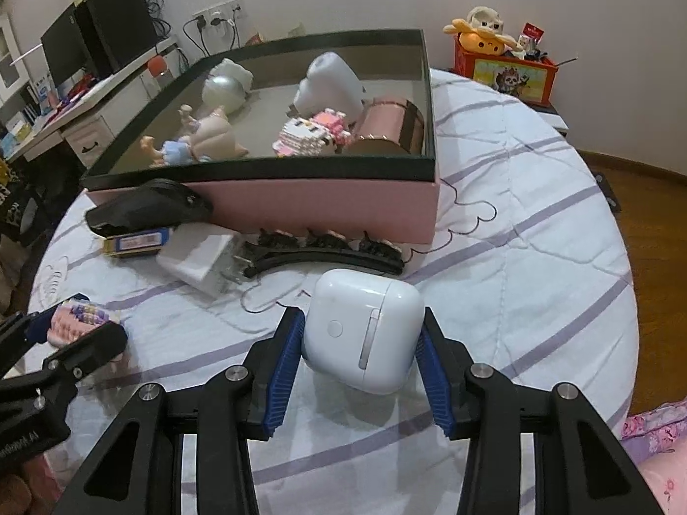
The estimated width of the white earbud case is 40 millimetres.
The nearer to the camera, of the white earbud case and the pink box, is the white earbud case.
